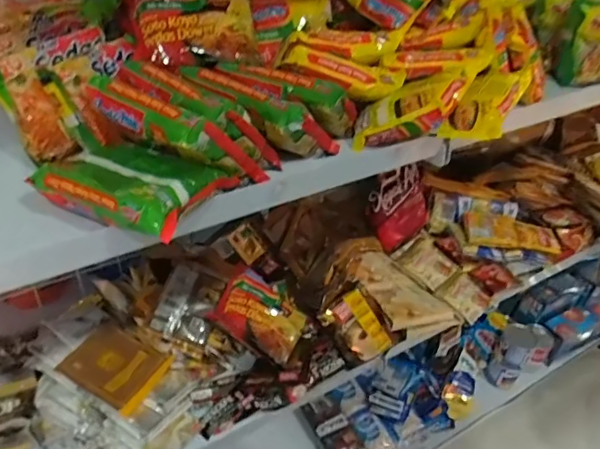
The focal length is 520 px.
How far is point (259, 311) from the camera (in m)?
0.737
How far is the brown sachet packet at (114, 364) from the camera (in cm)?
68.2
